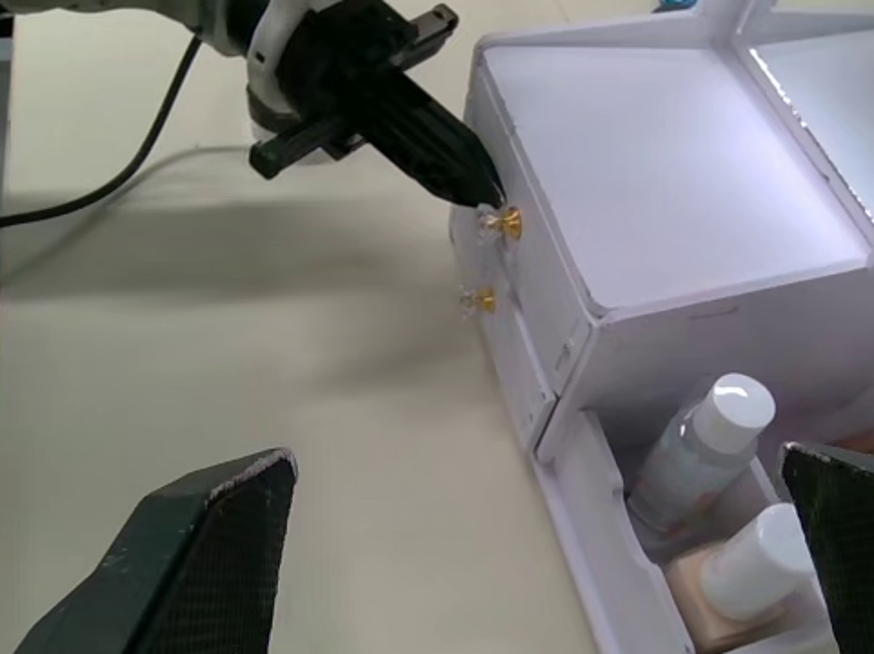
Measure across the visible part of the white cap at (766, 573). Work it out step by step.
True size: about 2.3 cm
Endpoints: (736, 535), (785, 596)
Apparent size = sqrt((785 - 736)^2 + (596 - 535)^2) = 78 px
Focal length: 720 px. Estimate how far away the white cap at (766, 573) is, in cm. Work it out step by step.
Depth = focal length * true size / apparent size = 720 * 2.3 / 78 = 21.2 cm
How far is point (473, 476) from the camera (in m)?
0.336
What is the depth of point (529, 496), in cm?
33.5
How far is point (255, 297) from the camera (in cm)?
36.8
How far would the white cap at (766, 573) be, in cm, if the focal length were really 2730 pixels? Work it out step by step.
Depth = focal length * true size / apparent size = 2730 * 2.3 / 78 = 80.5 cm
